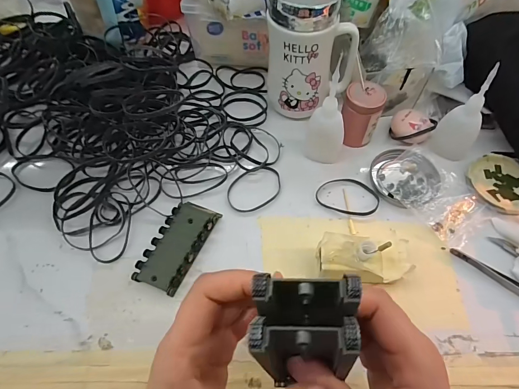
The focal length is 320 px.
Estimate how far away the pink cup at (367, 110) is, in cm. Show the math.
Edges: (369, 81), (355, 148)
True size ≈ 8.1 cm
Size in the image = √((369 - 355)² + (148 - 81)²) = 68 px
Depth = focal length × true size / size in the image = 320 × 8.1 / 68 = 38.1 cm
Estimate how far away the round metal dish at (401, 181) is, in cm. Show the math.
Edges: (369, 177), (440, 177)
True size ≈ 8.2 cm
Size in the image = 440 - 369 = 71 px
Depth = focal length × true size / size in the image = 320 × 8.2 / 71 = 37.0 cm
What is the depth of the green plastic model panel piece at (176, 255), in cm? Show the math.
Edges: (199, 205), (151, 285)
True size ≈ 9.2 cm
Size in the image = √((199 - 151)² + (285 - 205)²) = 93 px
Depth = focal length × true size / size in the image = 320 × 9.2 / 93 = 31.7 cm
